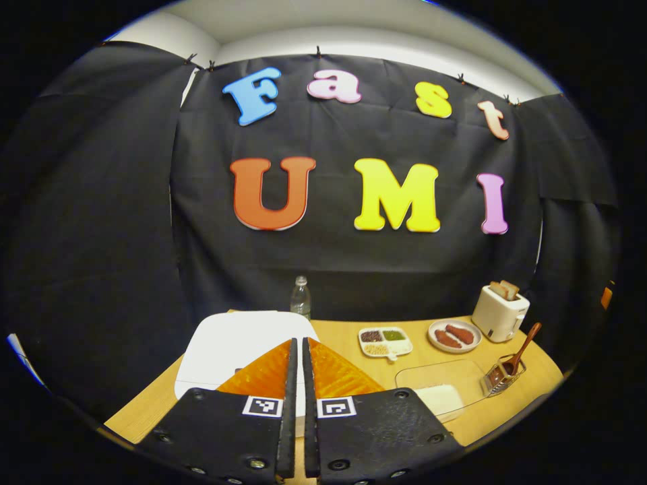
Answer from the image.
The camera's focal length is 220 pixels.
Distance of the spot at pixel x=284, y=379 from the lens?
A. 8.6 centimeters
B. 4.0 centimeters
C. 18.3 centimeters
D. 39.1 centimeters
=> A
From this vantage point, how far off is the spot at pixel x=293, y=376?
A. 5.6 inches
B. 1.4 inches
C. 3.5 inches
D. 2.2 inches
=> C
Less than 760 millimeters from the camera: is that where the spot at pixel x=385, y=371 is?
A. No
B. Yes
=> B
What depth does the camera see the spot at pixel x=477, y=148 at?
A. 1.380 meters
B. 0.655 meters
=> B
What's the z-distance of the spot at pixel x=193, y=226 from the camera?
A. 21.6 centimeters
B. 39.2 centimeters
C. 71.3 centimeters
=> C
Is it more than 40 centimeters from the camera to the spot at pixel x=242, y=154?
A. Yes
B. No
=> A
